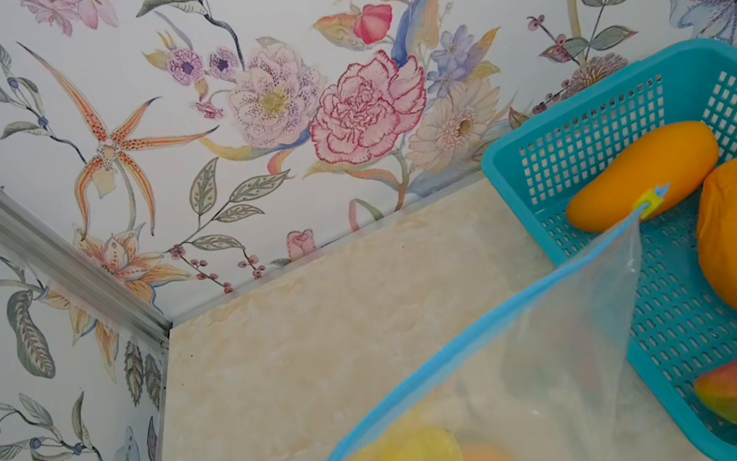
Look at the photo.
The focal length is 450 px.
Operator: which one closer to camera, pixel column 266, row 45 or pixel column 290, row 186?
Robot: pixel column 266, row 45
Operator: How far does the camera sit from pixel column 455, row 283 (centimeters)? Digits only.
Robot: 55.7
Operator: Please give distance of pixel column 297, row 304 from pixel column 227, row 343. I need it in centimeters. Digits only.
Robot: 11.6
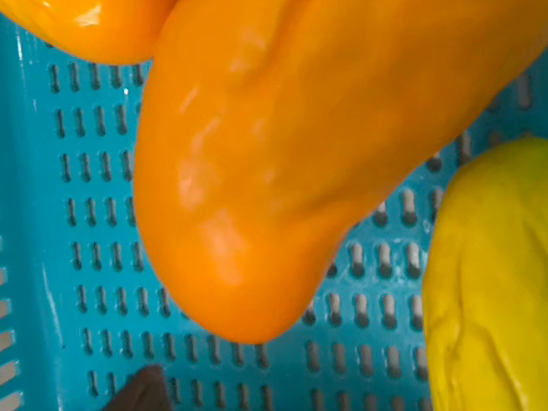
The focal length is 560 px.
Operator: which one closer to camera, pixel column 7, row 227 or pixel column 392, row 155?
Robot: pixel column 392, row 155
Operator: How far does the camera sit from pixel column 424, row 101 (centimeters)? Digits only.
Robot: 10.5
Operator: Please give distance of pixel column 7, row 227 from pixel column 424, row 101. I need it in centimeters. Digits only.
Robot: 16.8
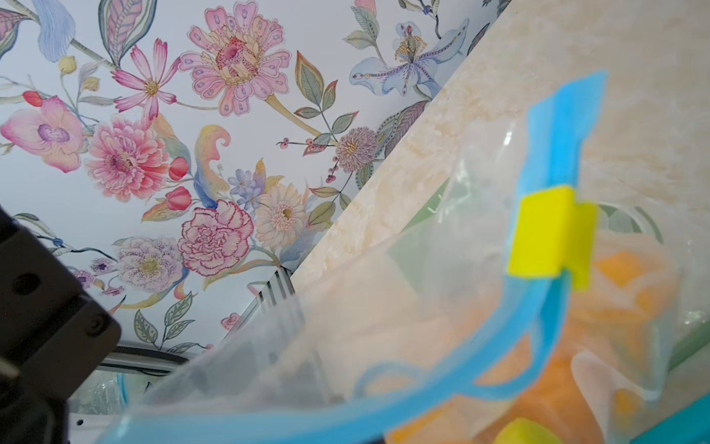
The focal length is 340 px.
Operator: which one closer to camera, pixel column 196, row 256 or pixel column 14, row 127?
Robot: pixel column 14, row 127
Operator: How far does the camera sit from pixel column 168, row 110 (centimeters)? Digits only.
Robot: 49.4
Operator: Please give distance of pixel column 168, row 110 from pixel column 633, row 94. I need it in centimeters. Digits only.
Robot: 59.7
